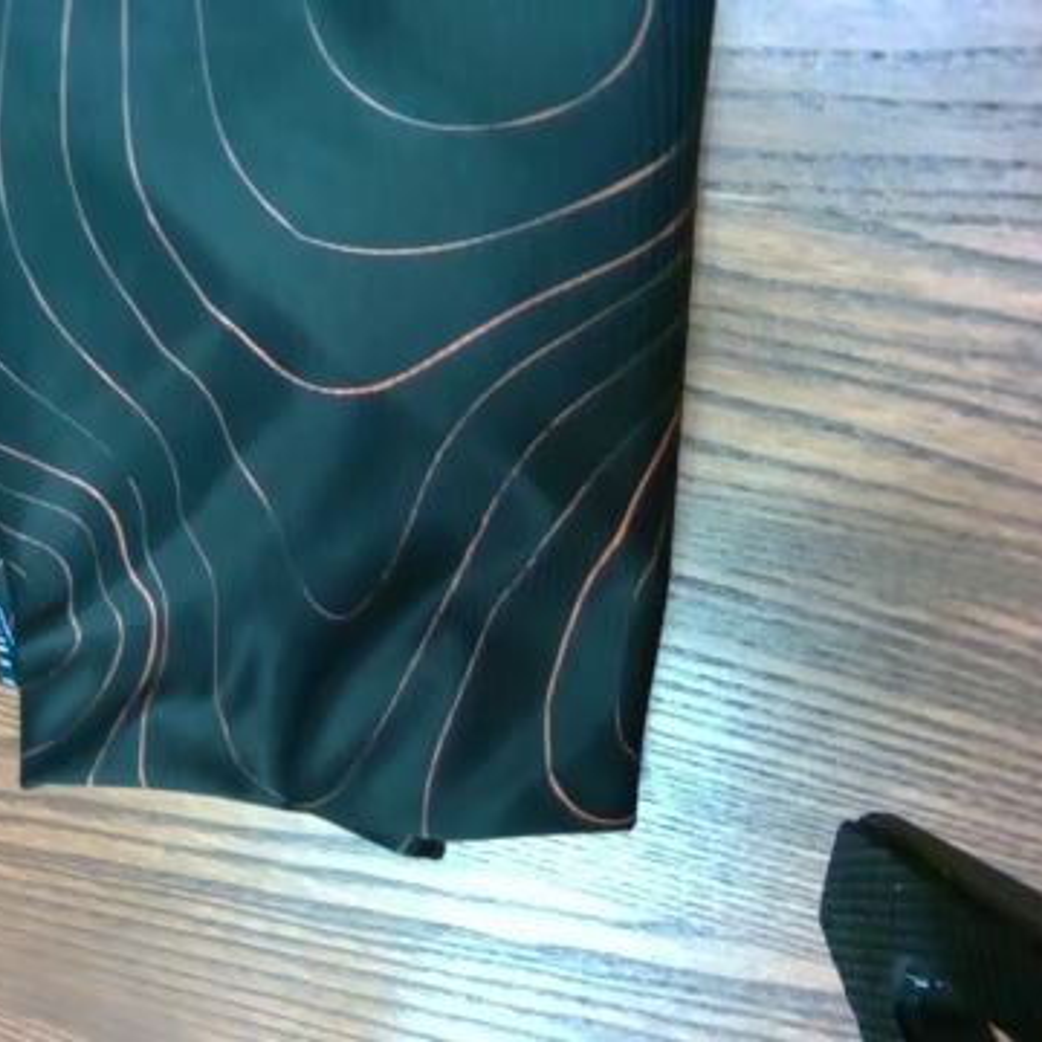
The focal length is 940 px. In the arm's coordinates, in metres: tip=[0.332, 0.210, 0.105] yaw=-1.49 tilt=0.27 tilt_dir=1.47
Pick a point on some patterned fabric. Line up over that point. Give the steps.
Patterned fabric: pixel (285, 348)
Where the gripper would land: (530, 504)
Gap right in the picture ≈ -0.052 m
Gap up in the picture ≈ 0.028 m
Picture right, in the arm's axes = (cos(yaw), sin(yaw)) = (cos(-1.49), sin(-1.49)) = (0.081, -0.997)
Picture up, in the arm's axes = (-sin(yaw), cos(yaw)) = (0.997, 0.081)
Move = gap right × picture right + gap up × picture up = -0.052 × (0.081, -0.997) + 0.028 × (0.997, 0.081) = (0.024, 0.054) m
Target = tip + move = (0.332, 0.210) + (0.024, 0.054) = (0.356, 0.264) m
Length of the move = √(0.024² + 0.054²) = 0.059 m
Already lined up (within 0.02 m)? 0.059 ≥ 0.02, so no
